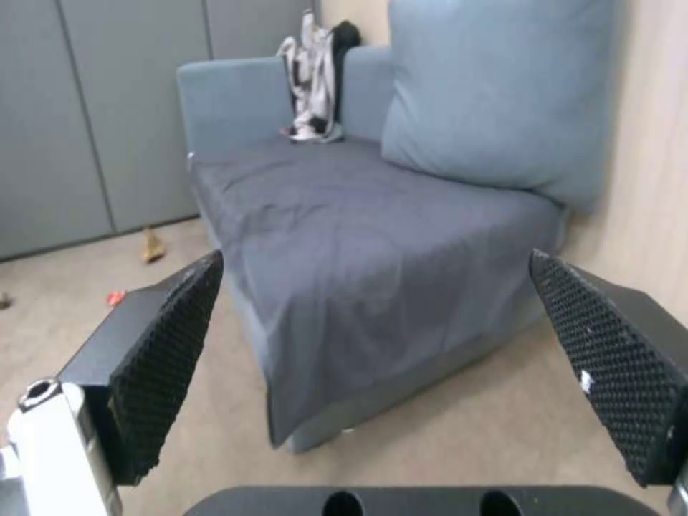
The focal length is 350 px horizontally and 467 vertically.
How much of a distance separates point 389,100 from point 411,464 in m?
0.934

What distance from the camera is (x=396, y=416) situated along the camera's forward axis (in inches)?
29.98

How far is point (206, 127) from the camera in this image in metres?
1.616

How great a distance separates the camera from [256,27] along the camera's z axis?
1752mm

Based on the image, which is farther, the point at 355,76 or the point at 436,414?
the point at 355,76

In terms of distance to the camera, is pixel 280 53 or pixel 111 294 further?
pixel 280 53

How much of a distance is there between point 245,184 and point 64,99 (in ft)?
3.538

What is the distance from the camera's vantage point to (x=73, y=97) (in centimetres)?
149.6

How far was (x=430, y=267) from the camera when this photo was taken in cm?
65.1

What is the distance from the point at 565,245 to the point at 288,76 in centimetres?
134.6

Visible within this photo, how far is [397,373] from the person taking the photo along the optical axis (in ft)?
2.220

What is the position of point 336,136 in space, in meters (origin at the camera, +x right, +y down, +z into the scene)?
(-0.035, -0.382, 1.503)

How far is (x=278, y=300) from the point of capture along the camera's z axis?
1.755ft

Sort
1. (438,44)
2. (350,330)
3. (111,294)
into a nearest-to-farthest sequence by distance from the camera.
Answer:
(350,330), (438,44), (111,294)

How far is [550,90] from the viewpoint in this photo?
0.754m

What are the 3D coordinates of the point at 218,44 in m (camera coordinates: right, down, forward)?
(-0.612, -0.769, 1.698)

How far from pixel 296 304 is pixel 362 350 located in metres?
0.149

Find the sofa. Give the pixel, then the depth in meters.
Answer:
(358,244), 0.651 meters
